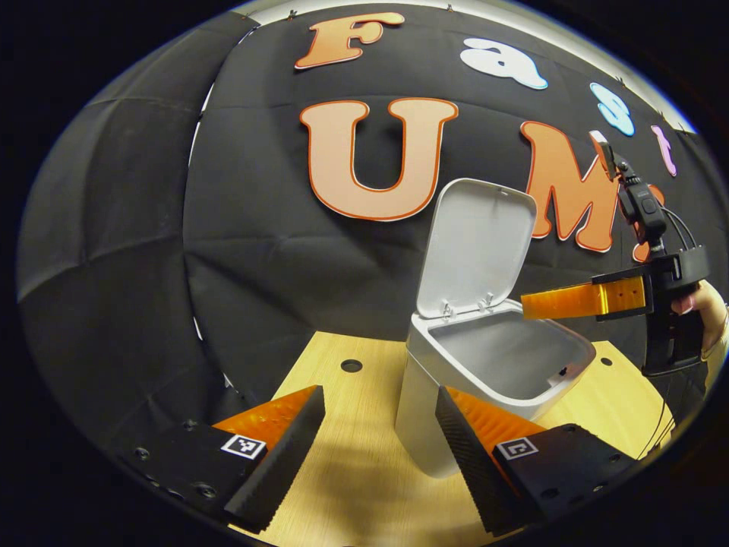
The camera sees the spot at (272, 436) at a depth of 79 mm.
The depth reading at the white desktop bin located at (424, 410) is 271 mm.
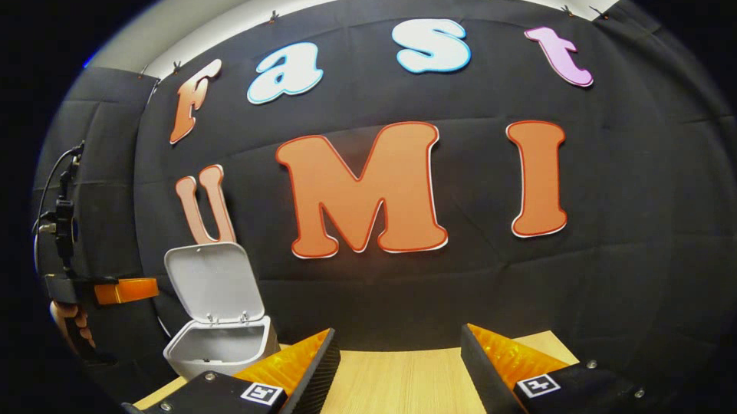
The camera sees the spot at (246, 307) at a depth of 473 mm.
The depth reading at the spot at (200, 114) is 640 mm.
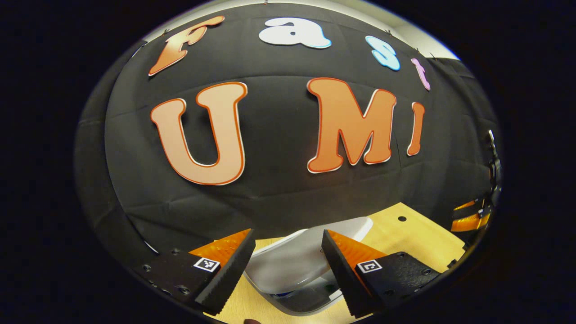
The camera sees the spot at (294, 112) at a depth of 359 mm.
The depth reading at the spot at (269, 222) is 507 mm.
